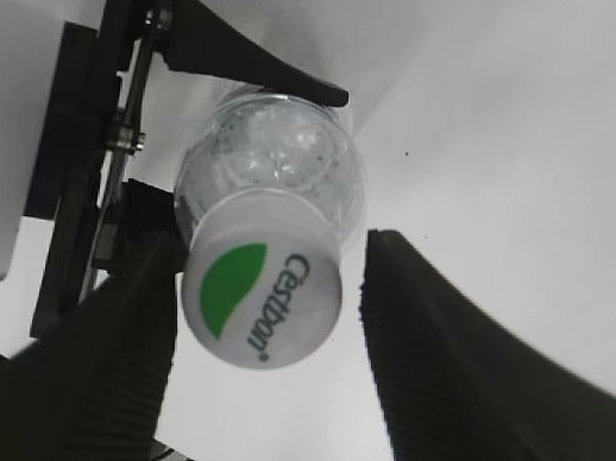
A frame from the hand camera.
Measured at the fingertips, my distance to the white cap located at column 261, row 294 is 1.1 cm.
